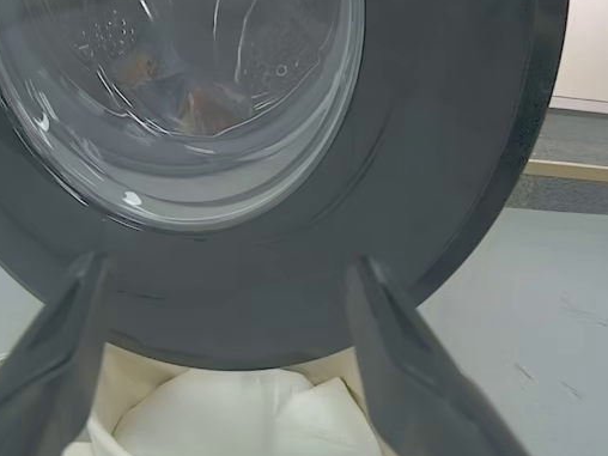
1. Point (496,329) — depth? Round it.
98 centimetres
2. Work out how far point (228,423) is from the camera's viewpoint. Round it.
59 centimetres
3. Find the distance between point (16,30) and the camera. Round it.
47 centimetres
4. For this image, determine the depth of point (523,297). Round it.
107 centimetres
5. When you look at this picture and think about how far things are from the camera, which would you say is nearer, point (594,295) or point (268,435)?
point (268,435)
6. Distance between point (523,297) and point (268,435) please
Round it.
64 centimetres
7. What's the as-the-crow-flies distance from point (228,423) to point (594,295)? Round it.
79 centimetres
